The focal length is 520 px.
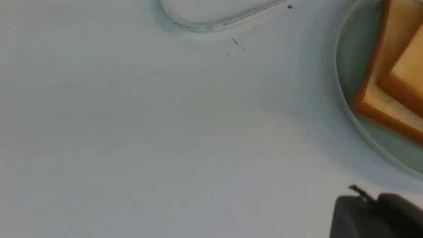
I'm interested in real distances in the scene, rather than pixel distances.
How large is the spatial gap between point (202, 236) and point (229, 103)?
105 mm

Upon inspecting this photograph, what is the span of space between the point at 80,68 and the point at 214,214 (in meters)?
0.154

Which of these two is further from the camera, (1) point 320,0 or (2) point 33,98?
(1) point 320,0

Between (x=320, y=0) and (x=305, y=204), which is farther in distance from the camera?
(x=320, y=0)

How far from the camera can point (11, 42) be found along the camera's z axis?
0.404 metres

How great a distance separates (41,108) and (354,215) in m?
0.318

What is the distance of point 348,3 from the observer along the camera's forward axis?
1.509 ft

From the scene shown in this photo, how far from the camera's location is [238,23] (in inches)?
17.21

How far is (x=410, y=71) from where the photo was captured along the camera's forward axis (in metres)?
0.383

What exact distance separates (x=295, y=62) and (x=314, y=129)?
2.34 inches

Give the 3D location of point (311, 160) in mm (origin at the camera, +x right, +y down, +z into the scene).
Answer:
(73, 30, 393)

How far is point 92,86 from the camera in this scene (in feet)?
1.299

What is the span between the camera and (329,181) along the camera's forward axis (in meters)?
0.387

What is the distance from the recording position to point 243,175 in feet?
1.249

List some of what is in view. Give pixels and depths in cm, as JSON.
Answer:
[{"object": "plate", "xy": [356, 59], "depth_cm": 43.2}]

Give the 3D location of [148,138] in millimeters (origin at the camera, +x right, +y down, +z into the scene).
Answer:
(-47, 15, 384)

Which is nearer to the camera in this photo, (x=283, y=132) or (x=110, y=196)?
(x=110, y=196)

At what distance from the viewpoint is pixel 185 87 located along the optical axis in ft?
1.329
